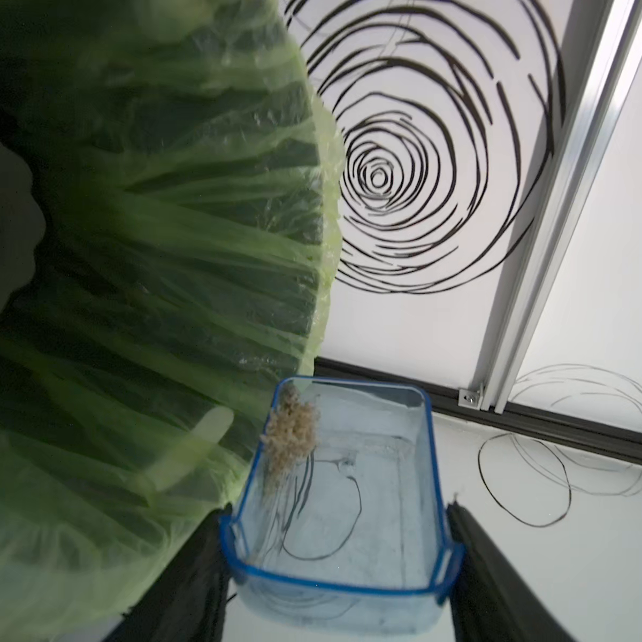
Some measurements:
The side of the gripper that the green bag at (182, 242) is on is the left.
The forward offset of the green bag from the gripper's fingertips along the approach axis is 16.5 cm.
